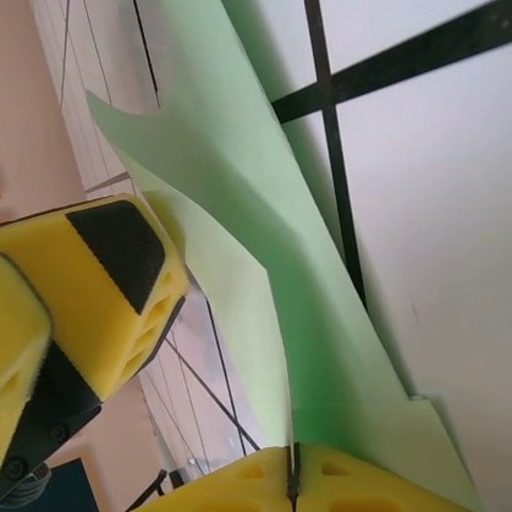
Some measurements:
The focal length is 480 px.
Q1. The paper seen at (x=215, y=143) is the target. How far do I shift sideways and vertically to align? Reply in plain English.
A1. About 18 mm to the left and 54 mm up.

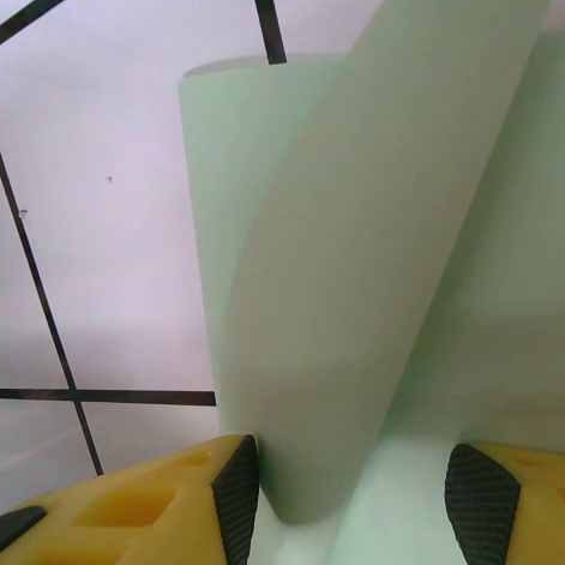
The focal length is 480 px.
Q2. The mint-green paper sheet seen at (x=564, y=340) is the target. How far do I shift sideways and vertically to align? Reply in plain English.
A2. About 27 mm to the right and 36 mm up.

